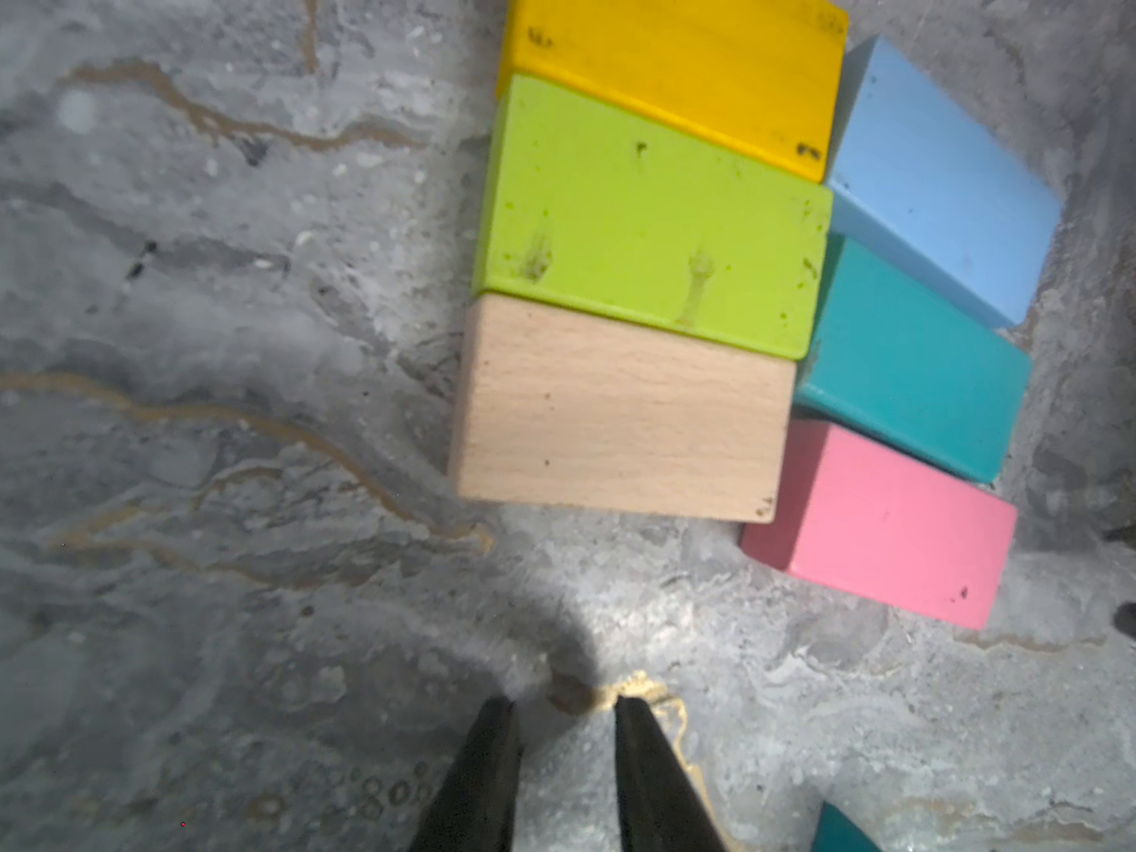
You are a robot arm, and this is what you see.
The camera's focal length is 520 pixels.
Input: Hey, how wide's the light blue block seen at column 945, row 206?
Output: About 3 cm, judging by the image.
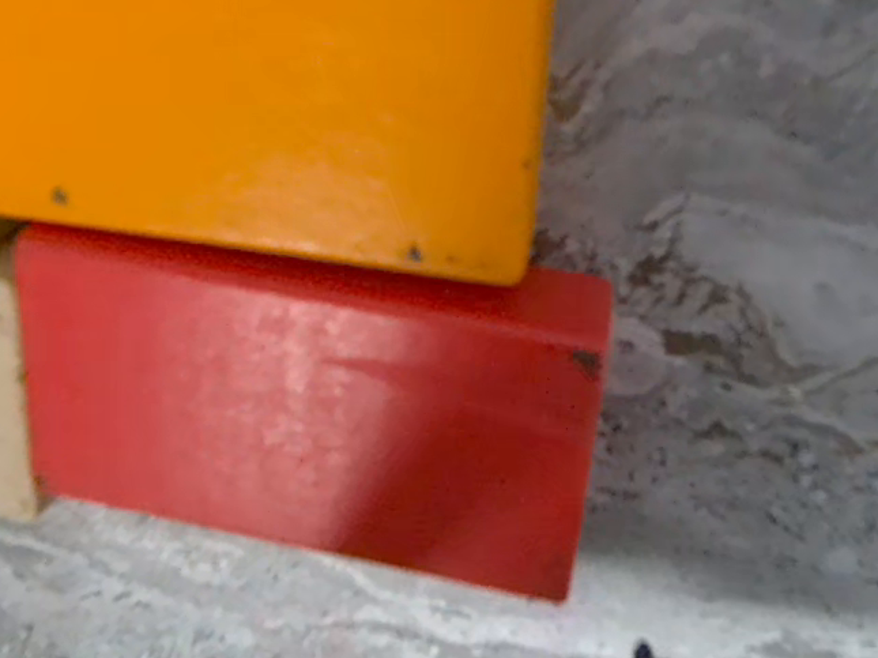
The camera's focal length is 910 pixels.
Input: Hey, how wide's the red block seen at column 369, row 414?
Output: About 3 cm, judging by the image.
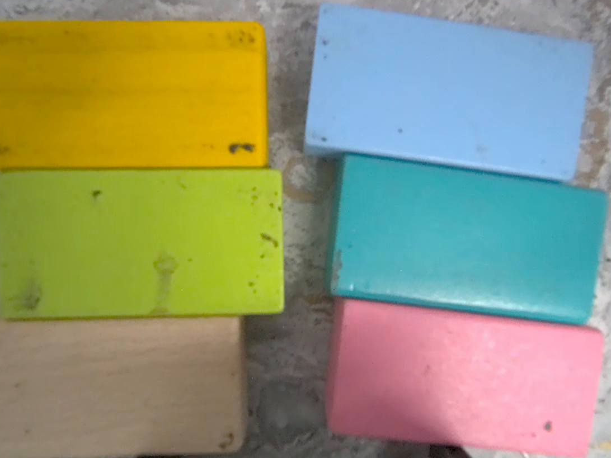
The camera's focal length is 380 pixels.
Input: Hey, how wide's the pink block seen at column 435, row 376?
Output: About 3 cm, judging by the image.
